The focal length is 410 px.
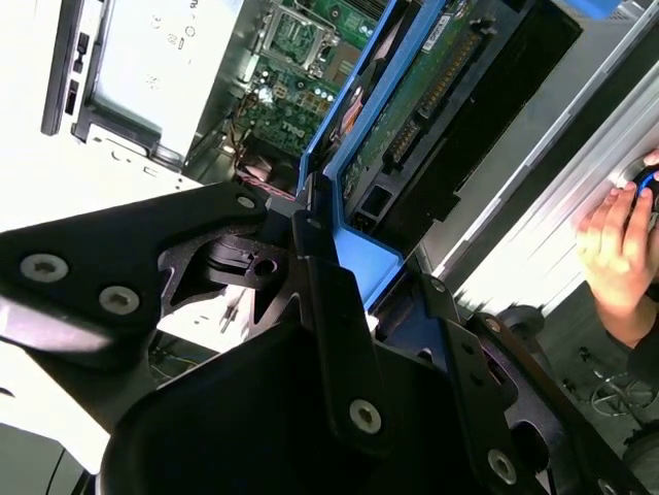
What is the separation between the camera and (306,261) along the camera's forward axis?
9.8 centimetres

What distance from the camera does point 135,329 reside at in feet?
0.213

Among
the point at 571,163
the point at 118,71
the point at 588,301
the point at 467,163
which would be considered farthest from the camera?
the point at 588,301

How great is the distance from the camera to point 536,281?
0.571 metres

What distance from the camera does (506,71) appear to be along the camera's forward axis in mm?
110

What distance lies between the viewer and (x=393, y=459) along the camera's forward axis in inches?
2.65

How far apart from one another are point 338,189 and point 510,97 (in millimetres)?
64

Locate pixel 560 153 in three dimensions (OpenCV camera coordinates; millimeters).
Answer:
(174, -69, 301)

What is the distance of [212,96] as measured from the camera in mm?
319

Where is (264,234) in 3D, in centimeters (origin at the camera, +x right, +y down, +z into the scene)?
(-1.7, -0.3, 11.1)

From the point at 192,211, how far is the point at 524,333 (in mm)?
599

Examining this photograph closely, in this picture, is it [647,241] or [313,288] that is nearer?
[313,288]

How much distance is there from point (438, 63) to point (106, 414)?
118 mm

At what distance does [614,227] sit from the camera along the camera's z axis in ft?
1.584

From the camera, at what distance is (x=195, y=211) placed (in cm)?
9.6

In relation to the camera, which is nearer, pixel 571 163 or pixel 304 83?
pixel 304 83

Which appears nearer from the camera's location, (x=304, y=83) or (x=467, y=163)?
(x=467, y=163)

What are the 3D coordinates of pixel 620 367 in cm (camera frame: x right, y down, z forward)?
(127.1, 52.7, 174.8)

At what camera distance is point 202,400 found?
6.3 centimetres

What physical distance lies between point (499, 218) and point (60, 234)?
12.57 inches

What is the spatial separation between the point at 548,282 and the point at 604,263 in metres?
0.078

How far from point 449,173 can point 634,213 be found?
48.0cm

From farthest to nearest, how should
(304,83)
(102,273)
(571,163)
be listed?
1. (571,163)
2. (304,83)
3. (102,273)
